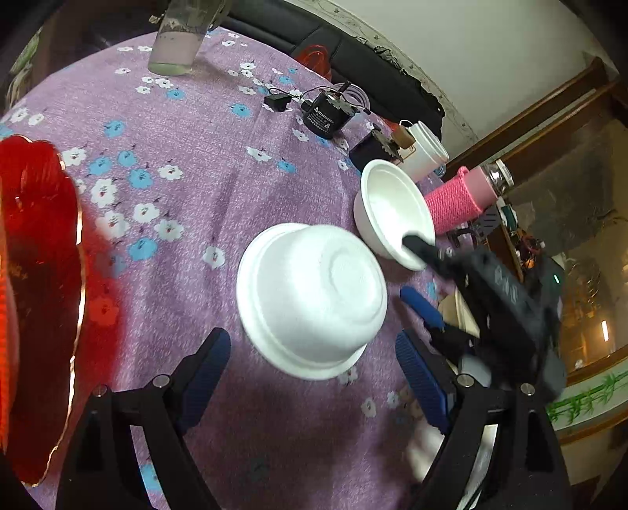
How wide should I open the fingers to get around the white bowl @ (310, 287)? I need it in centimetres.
10.6 centimetres
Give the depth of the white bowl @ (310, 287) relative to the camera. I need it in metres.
0.141 metres
